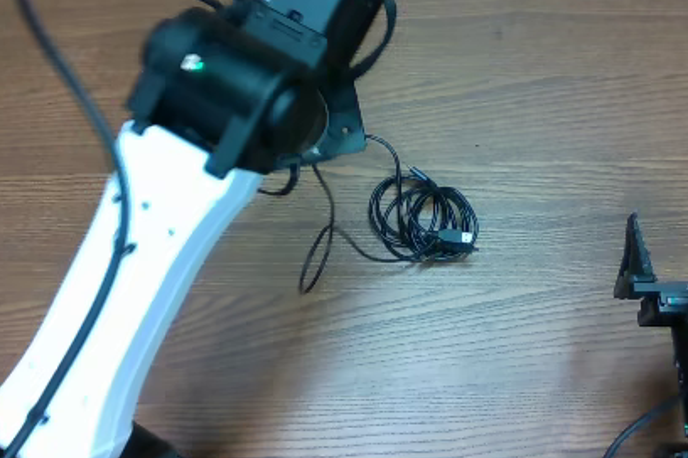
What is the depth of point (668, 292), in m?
0.69
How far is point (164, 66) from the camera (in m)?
0.38
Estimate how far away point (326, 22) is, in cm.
43.0
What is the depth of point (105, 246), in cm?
38.1
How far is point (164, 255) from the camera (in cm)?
37.7
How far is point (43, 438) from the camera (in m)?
0.38
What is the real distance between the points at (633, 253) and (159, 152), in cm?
48.9
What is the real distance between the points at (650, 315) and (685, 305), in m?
0.03
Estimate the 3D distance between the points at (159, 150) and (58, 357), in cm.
11.5
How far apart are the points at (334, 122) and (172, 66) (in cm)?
19.1
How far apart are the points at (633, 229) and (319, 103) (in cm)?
43.0
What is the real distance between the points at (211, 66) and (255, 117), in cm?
3.4
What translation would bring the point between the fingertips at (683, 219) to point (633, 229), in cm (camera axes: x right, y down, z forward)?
-5.3, 0.9, -1.3
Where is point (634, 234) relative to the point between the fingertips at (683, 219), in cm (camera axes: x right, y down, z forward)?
-5.3, 1.4, -1.8
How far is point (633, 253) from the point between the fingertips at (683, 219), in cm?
7.5
